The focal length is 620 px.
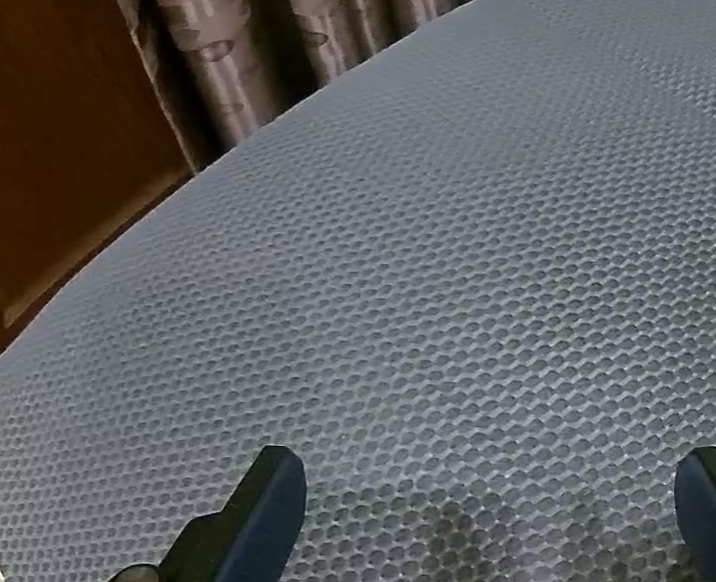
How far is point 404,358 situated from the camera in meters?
0.210

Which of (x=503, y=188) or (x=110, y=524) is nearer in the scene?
(x=110, y=524)

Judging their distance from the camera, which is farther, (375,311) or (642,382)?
(375,311)

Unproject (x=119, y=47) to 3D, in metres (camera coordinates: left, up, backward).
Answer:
(0.223, 0.211, -0.498)

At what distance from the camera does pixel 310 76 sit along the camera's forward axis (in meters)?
0.661

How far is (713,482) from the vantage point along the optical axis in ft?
0.282

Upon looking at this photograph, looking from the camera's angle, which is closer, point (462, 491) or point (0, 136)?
point (462, 491)

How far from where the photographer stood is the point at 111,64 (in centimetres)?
50.5

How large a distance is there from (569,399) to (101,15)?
1.611ft

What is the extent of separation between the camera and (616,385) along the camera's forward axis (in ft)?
0.602

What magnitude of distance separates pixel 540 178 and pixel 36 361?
0.237 meters

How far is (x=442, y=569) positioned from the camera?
0.547ft

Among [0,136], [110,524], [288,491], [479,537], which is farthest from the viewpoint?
[0,136]

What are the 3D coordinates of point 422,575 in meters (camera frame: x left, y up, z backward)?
(-0.016, -0.083, -0.168)

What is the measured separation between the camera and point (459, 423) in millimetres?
192

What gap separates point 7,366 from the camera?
0.262m

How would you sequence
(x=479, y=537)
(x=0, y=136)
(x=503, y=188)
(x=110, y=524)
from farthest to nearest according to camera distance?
(x=0, y=136), (x=503, y=188), (x=110, y=524), (x=479, y=537)

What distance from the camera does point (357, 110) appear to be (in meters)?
0.295

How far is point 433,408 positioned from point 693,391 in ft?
0.276

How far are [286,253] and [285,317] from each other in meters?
0.031

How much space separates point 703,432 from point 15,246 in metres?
0.622

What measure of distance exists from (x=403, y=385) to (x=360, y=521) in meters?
0.048

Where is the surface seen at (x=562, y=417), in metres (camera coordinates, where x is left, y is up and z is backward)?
(-0.063, -0.040, -0.182)
